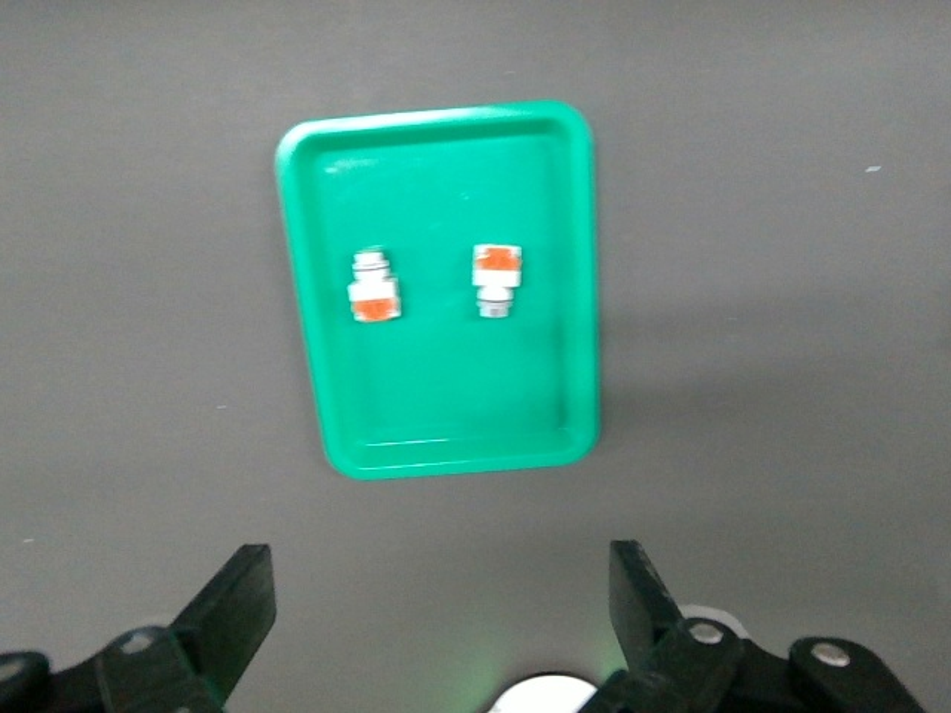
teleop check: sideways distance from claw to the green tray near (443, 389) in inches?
left by 1.0 inches
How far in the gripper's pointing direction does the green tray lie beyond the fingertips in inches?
16.0 inches
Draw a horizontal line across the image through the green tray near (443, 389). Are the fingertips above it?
no
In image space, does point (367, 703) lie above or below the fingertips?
below
